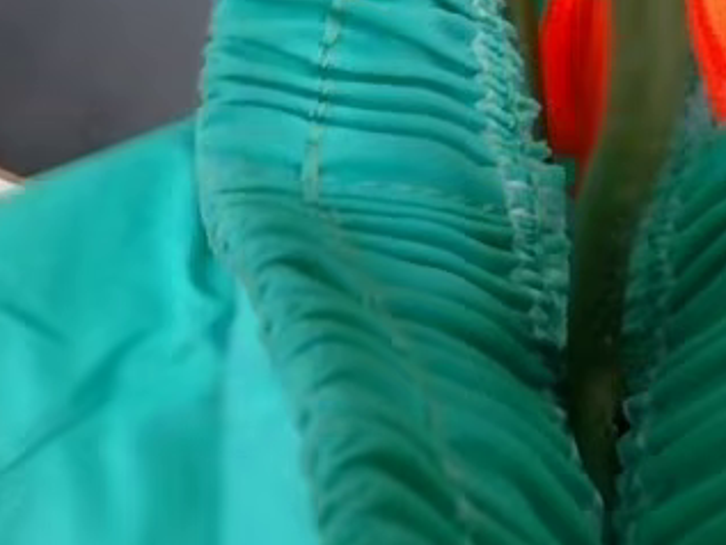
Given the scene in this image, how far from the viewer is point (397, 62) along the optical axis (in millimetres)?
102

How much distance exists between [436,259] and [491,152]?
1.5 cm

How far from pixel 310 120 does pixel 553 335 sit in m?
0.035

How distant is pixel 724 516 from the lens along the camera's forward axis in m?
0.073

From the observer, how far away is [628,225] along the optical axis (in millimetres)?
91

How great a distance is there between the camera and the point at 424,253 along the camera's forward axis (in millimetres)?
92

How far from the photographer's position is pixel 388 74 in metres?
0.101

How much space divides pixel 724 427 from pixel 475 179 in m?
0.037

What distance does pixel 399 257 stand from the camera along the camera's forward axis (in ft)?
0.301

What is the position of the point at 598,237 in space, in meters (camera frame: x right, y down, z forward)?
(0.025, -0.004, 0.092)

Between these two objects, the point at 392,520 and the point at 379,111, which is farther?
the point at 379,111

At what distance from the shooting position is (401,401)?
0.080m

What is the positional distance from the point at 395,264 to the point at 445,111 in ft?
0.067

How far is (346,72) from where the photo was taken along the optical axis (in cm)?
10.0

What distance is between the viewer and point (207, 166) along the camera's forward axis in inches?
3.82

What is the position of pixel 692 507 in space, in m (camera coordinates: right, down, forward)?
(0.028, 0.020, 0.075)

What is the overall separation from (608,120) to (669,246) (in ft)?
0.051

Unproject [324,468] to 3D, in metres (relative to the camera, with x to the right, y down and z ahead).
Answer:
(-0.003, 0.016, 0.076)
